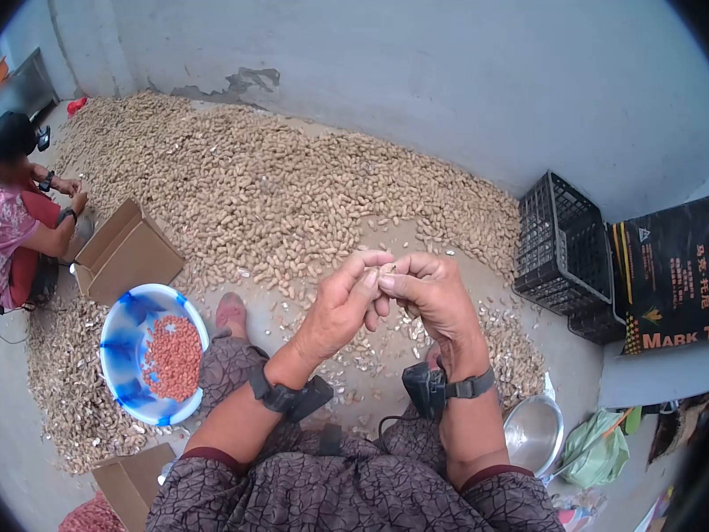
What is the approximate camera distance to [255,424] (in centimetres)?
24.2

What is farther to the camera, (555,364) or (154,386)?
(555,364)

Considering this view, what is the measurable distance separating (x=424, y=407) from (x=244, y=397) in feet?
0.652

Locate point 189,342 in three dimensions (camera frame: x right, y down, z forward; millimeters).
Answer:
(-453, 210, 630)

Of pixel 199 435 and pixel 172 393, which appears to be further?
pixel 172 393

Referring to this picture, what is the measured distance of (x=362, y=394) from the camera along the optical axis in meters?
0.672

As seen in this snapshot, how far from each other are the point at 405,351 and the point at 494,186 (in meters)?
0.740

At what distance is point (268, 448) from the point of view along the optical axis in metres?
0.295

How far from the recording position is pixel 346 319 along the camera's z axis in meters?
0.248

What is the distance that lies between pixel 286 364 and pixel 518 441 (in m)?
0.815

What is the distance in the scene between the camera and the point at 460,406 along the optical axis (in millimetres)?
262

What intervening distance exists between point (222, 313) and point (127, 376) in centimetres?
34.9

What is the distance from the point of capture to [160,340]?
0.604 m

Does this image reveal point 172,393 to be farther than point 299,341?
Yes

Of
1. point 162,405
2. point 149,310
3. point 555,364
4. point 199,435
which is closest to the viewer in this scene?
point 199,435

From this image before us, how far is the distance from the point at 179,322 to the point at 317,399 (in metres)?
0.574

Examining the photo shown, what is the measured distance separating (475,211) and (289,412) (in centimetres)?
91.5

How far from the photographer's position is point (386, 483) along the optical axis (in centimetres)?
22.5

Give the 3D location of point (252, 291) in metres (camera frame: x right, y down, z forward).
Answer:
(-0.291, 0.072, 0.738)

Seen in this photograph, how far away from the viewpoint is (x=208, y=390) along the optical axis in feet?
0.899

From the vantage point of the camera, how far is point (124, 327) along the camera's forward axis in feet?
1.747

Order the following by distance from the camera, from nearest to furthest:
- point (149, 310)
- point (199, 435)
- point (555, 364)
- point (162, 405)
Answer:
point (199, 435) → point (162, 405) → point (149, 310) → point (555, 364)

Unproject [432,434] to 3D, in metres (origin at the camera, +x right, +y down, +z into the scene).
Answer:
(0.115, 0.244, 0.330)
